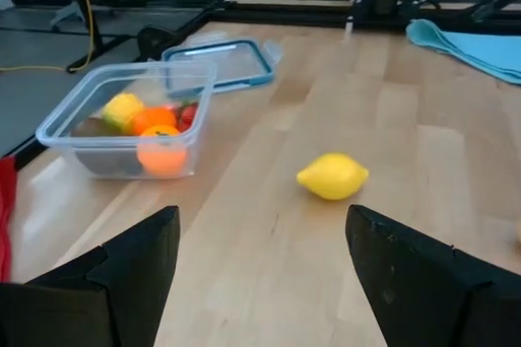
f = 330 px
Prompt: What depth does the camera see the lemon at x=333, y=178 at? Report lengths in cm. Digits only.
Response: 29.1

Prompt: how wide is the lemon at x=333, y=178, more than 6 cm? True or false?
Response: False.

